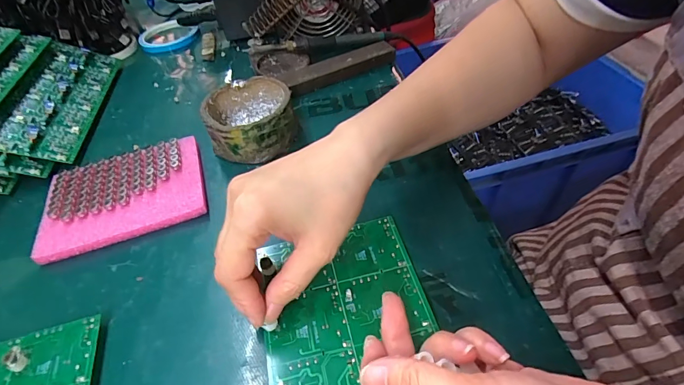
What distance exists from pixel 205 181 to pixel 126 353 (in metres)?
0.166

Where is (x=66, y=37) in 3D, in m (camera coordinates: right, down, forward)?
(-0.378, -0.212, 0.510)

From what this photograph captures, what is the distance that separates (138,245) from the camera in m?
0.315

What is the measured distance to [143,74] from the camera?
20.83 inches

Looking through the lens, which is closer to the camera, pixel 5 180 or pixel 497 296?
pixel 497 296

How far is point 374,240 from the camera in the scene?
28.9cm

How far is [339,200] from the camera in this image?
0.730ft

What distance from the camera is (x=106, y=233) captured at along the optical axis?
312 millimetres

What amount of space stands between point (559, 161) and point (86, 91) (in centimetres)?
85.2

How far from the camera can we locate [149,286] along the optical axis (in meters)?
0.286

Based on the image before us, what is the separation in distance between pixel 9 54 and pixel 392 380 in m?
0.546

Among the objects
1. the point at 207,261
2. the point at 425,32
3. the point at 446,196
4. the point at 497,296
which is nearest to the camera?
the point at 497,296

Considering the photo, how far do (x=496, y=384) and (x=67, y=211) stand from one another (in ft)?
1.169

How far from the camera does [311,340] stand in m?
0.241

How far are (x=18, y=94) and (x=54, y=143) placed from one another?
8.2 centimetres

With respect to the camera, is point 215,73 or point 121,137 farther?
point 215,73

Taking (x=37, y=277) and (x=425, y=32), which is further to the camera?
(x=425, y=32)

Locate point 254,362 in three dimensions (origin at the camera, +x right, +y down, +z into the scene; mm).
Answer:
(-57, 110, 242)

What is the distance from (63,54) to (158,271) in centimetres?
37.8

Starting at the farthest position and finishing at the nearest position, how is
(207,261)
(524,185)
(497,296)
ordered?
(524,185) > (207,261) > (497,296)

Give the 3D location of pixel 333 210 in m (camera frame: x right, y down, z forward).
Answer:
(-0.005, 0.011, 0.222)

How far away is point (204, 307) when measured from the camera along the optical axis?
0.269 m

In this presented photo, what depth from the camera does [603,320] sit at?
27.8 centimetres
